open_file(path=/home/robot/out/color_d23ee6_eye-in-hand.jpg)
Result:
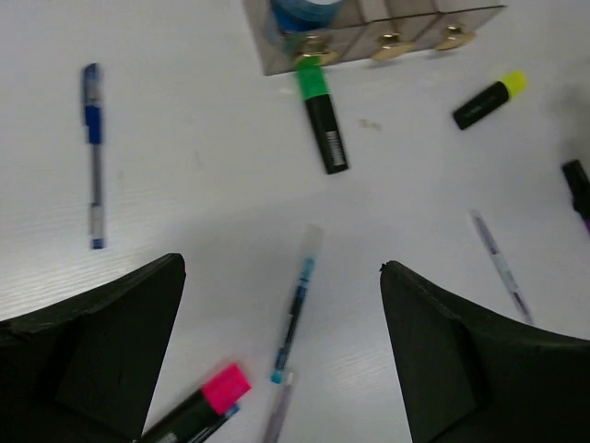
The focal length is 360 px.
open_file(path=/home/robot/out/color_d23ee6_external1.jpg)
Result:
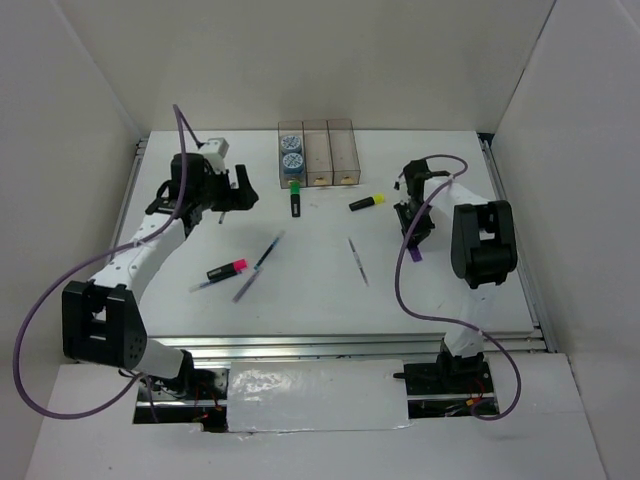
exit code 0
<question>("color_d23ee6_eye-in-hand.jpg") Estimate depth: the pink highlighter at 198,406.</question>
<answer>28.3 cm</answer>
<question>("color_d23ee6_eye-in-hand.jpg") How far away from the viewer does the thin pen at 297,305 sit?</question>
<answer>32.4 cm</answer>
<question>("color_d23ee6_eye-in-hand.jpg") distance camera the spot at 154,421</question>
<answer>28.1 cm</answer>
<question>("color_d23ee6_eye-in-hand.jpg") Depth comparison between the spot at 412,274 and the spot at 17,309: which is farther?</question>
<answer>the spot at 17,309</answer>
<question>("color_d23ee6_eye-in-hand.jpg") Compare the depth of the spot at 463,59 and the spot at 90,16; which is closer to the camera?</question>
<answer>the spot at 90,16</answer>
